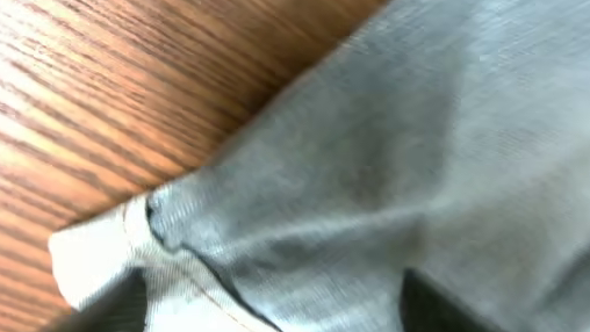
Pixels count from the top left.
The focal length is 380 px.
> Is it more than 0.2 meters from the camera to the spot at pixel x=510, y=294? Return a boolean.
False
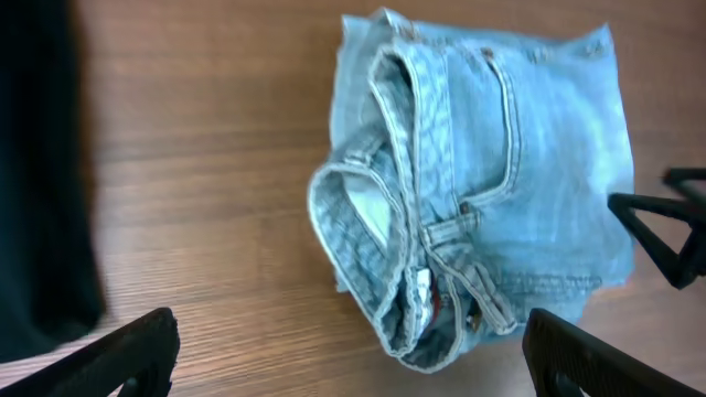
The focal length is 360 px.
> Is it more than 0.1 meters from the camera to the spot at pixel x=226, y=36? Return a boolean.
True
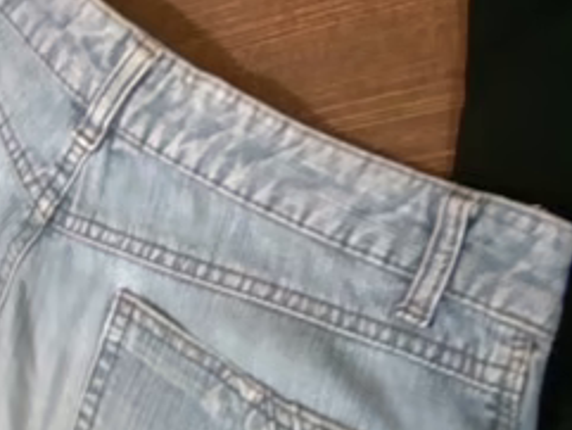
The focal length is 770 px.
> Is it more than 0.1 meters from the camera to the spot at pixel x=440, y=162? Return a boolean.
True
